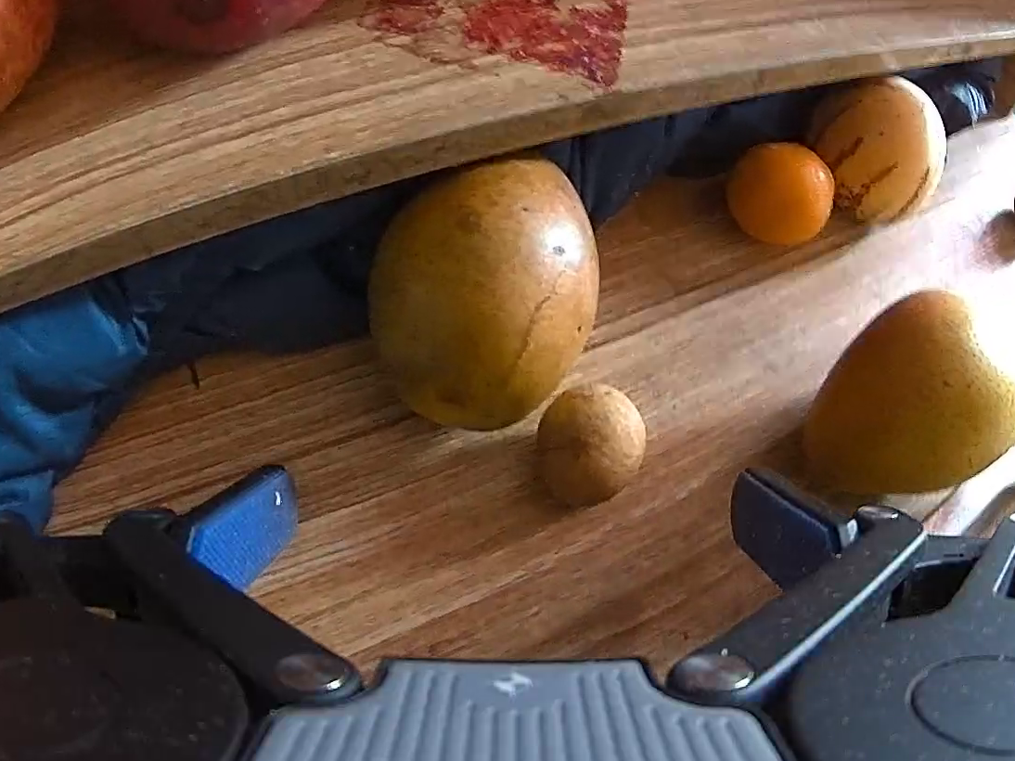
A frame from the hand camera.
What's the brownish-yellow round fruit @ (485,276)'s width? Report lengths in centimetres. around 5.2 cm
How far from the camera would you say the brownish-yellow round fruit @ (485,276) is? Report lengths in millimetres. around 143 mm
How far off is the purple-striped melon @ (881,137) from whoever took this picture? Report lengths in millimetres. around 195 mm
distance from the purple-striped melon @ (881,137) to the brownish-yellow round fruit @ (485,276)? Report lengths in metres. around 0.143 m
